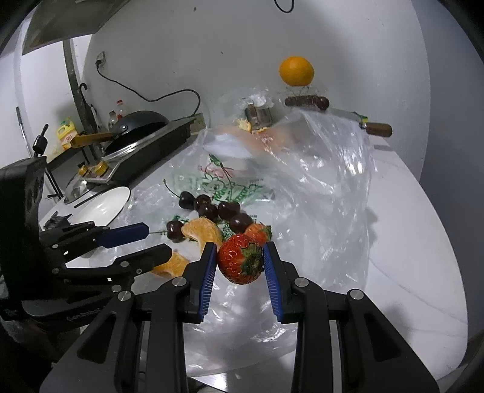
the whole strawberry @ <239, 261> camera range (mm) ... 107
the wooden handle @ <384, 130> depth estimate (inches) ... 10.5
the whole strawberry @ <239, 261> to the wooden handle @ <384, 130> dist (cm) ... 37.0
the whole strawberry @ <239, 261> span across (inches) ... 1.2
